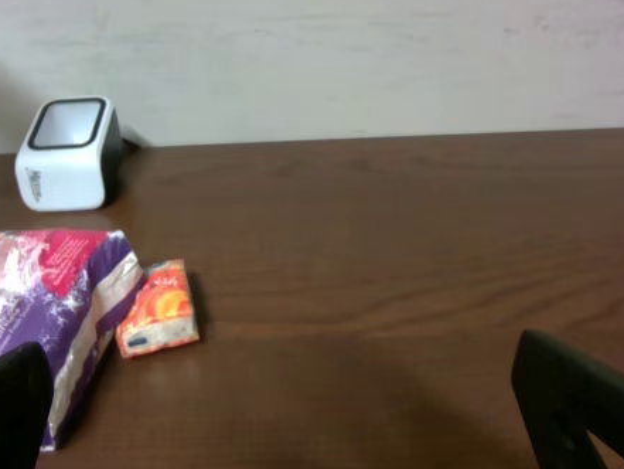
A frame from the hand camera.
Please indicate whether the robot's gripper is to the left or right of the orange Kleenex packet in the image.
Right
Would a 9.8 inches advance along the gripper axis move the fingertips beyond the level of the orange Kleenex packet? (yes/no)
Yes
